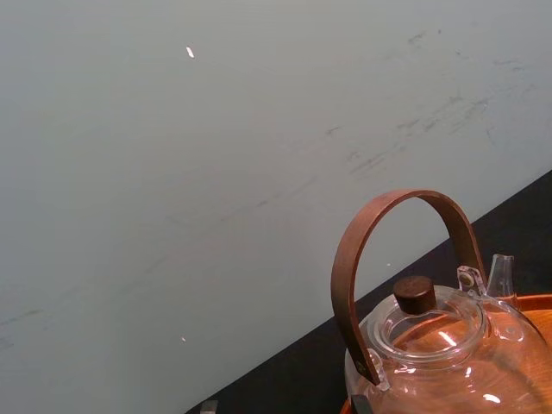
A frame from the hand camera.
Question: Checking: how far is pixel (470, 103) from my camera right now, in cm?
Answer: around 47.7 cm

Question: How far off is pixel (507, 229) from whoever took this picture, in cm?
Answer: around 43.0 cm

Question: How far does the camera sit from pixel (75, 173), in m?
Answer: around 0.345 m

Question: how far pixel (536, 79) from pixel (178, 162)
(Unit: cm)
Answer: around 53.7 cm

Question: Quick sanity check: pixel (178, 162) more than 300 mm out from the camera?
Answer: yes

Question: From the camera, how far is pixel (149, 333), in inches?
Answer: around 15.3 in

